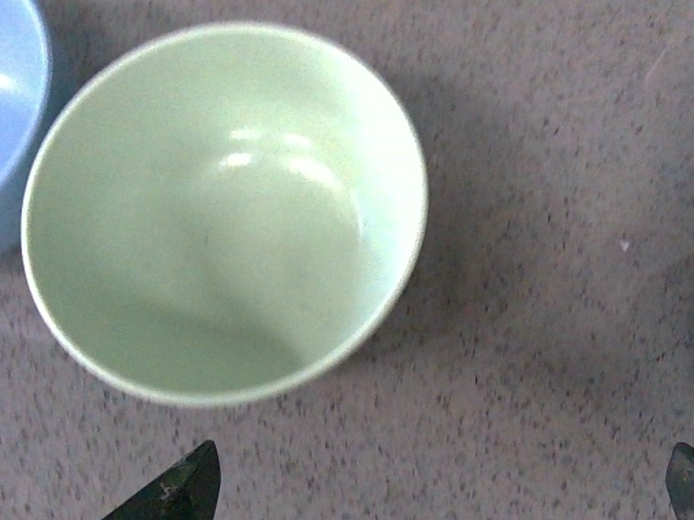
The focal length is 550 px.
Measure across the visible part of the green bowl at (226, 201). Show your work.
True size ~ 13.3 cm
Opposite edges: (23, 214), (425, 214)
Size in the image = 425 - 23 = 402 px
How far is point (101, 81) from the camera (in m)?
0.187
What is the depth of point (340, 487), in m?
0.211
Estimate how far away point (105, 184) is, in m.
0.201
